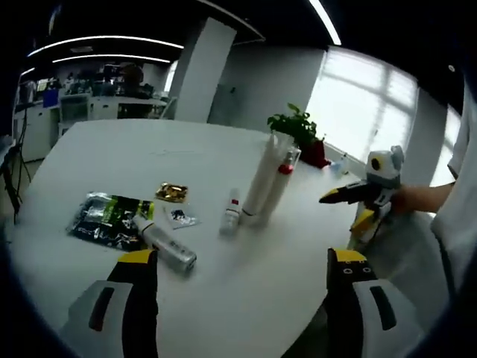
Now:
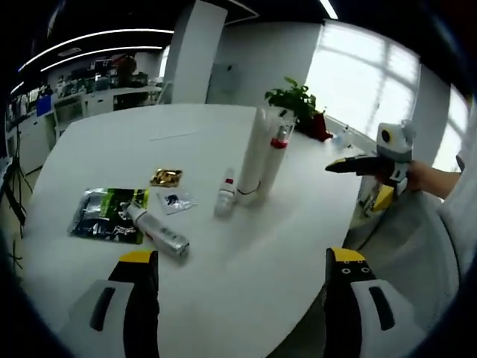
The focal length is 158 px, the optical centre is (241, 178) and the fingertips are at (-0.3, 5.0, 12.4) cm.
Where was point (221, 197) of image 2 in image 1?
[227, 216]
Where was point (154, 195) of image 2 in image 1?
[160, 208]
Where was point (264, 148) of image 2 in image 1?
[271, 173]
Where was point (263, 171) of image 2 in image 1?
[268, 195]
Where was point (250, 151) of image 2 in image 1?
[259, 175]
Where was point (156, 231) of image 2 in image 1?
[164, 244]
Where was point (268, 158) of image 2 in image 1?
[274, 182]
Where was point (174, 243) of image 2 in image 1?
[183, 257]
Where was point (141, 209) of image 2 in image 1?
[147, 221]
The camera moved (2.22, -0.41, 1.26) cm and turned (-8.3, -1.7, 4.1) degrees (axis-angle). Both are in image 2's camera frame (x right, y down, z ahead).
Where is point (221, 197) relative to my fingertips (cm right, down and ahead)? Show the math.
Same point in image 1: (227, 216)
Lens distortion: small
With the camera's turn undone = (227, 216) rotated by (8.3, 1.7, -4.1) degrees = (234, 193)
Disparity in x = 234 - 221 = 13 px
Pixels from centre = 234 - 241 = -7 px
Depth = (focal length * move right - pixels from centre * move ahead) / disparity = (158 * 2.22 - (-7) * 1.26) / 13 = (350.76 - (-8.82)) / 13 = 359.58 / 13 = 27.7 cm
Right of the camera = (x - centre x) * depth / focal length = (221 - 241) * 27.7 / 158 = -3.5 cm
Down from the camera = (y - centre y) * depth / focal length = (197 - 178) * 27.7 / 158 = 3.3 cm
Offset = (right, down, depth) - fingertips = (-3.5, 3.3, 27.7) - (-0.3, 5.0, 12.4) = (-3.2, -1.7, 15.3) cm
Between the fingers? no
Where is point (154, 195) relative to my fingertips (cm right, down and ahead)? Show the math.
Same point in image 1: (160, 208)
Lens distortion: too large to triangulate
Depth by eye: about 26.9 cm
Right of the camera: about -16.7 cm
Down from the camera: about 3.1 cm
Offset = (right, down, depth) - fingertips = (-16.7, 3.1, 26.9) - (-0.3, 5.0, 12.4) = (-16.4, -1.9, 14.5) cm
Between the fingers? no
